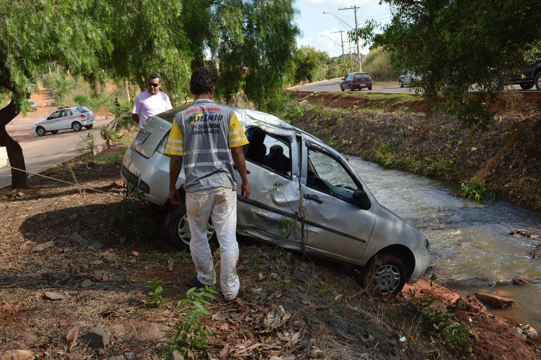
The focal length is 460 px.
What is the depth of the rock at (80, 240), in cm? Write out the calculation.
Opposite edges: (71, 235), (87, 246)
Real size: about 23.5 cm
Size in pixels = sqrt((87 - 71)^2 + (246 - 235)^2) = 19 px
Depth = focal length * real size / size in pixels = 460 * 23.5 / 19 = 568.9 cm
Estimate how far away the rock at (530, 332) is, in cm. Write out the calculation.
Opposite edges: (524, 325), (539, 336)
Real size: about 22.7 cm
Size in pixels = sqrt((539 - 524)^2 + (336 - 325)^2) = 19 px
Depth = focal length * real size / size in pixels = 460 * 22.7 / 19 = 549.6 cm
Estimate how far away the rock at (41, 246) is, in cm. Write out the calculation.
Opposite edges: (31, 250), (54, 243)
Real size: about 28.6 cm
Size in pixels = sqrt((54 - 31)^2 + (250 - 243)^2) = 24 px
Depth = focal length * real size / size in pixels = 460 * 28.6 / 24 = 548.2 cm
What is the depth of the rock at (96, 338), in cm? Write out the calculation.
Opposite edges: (82, 338), (110, 338)
Real size: about 20.8 cm
Size in pixels = 110 - 82 = 28 px
Depth = focal length * real size / size in pixels = 460 * 20.8 / 28 = 341.7 cm
